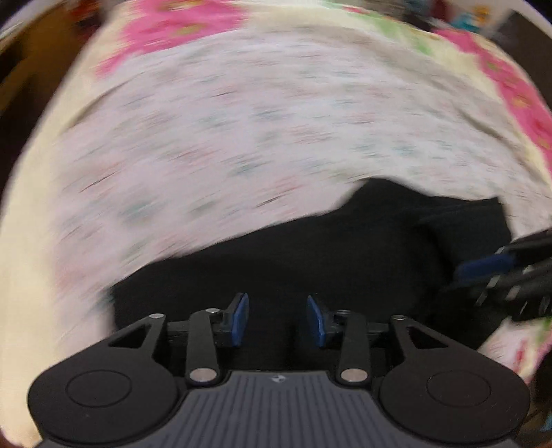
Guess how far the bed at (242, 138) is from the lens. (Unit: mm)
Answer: 316 mm or so.
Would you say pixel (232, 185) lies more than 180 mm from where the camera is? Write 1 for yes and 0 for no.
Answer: 1
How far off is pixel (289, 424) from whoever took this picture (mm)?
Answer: I'd estimate 46 mm.
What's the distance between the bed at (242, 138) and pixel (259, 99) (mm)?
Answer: I'd say 95 mm.
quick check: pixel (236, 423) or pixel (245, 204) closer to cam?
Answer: Pixel (236, 423) is in front.
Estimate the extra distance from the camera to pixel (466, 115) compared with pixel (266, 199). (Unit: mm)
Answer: Just about 235 mm.
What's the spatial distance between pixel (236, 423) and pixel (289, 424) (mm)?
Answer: roughly 12 mm
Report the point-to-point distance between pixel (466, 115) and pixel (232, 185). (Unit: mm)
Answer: Roughly 672 mm in a straight line.
